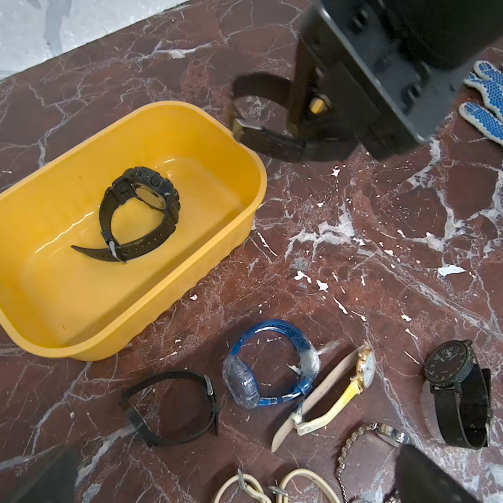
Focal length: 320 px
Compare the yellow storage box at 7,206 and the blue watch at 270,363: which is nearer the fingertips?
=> The blue watch.
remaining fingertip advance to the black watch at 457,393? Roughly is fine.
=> 12 centimeters.
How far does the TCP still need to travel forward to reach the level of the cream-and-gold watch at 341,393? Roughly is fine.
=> 14 centimeters.
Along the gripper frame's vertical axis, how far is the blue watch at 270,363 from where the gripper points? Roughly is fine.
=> Down 10 centimeters.
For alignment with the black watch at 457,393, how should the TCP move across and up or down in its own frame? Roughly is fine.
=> Right 17 centimeters / down 10 centimeters.
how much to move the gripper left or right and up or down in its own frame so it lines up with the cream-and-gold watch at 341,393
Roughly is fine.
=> Right 9 centimeters / down 12 centimeters.
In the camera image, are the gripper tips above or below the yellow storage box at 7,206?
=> Below.
